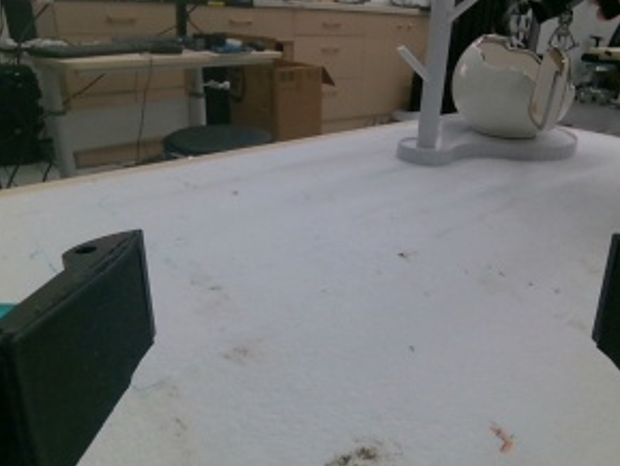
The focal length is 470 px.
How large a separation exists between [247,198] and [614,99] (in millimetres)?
4305

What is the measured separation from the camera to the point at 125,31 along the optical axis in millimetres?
2216

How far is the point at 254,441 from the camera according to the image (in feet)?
0.533

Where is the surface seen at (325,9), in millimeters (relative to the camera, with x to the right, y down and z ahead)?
(87, -1273, 2626)

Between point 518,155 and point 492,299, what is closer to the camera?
point 492,299

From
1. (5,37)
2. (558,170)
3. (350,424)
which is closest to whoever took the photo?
(350,424)

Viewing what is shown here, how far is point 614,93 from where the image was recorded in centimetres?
367.5

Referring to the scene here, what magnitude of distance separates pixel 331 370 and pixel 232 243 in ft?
0.417

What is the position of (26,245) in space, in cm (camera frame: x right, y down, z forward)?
(-17.2, 0.8, 28.8)

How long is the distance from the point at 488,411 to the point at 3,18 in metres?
1.856

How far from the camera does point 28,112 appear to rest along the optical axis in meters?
2.168

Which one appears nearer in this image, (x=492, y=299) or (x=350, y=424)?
(x=350, y=424)

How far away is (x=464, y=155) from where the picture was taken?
490mm

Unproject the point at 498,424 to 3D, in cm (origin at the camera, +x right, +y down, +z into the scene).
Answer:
(7.0, 7.1, 17.0)

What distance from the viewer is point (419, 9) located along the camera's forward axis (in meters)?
3.090

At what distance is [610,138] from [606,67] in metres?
3.870

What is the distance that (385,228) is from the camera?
0.325m

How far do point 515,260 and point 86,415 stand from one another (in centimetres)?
27.2

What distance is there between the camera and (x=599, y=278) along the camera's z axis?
26.9 centimetres

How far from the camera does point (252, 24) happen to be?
7.773 feet

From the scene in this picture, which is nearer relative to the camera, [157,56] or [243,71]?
[157,56]

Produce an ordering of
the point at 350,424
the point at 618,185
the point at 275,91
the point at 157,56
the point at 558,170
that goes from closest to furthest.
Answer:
the point at 350,424 < the point at 618,185 < the point at 558,170 < the point at 157,56 < the point at 275,91

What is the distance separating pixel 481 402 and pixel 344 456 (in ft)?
0.199
